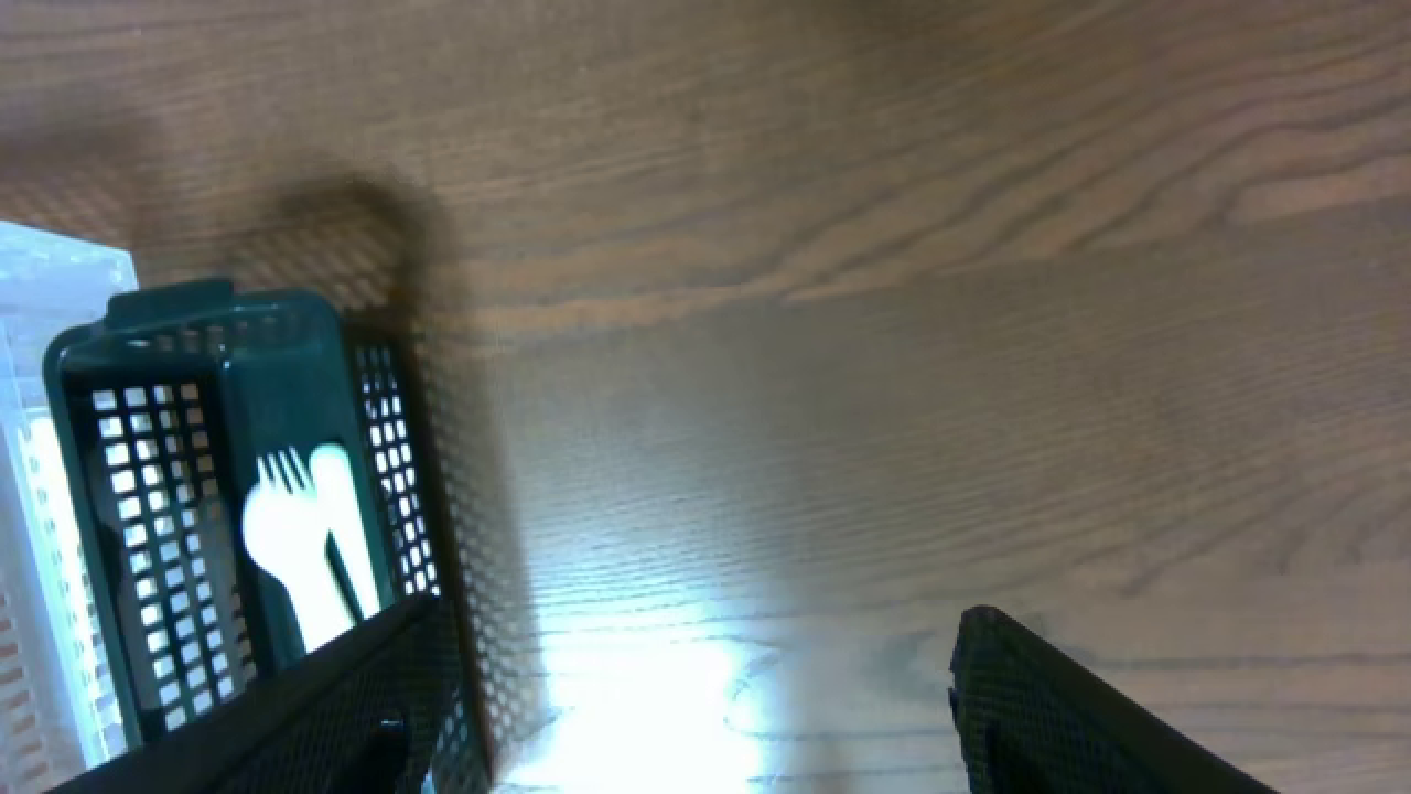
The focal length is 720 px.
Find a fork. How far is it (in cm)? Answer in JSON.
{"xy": [281, 521], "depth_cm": 37.1}
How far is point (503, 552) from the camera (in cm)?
38.1
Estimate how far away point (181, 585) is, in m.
0.33
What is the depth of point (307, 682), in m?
0.07
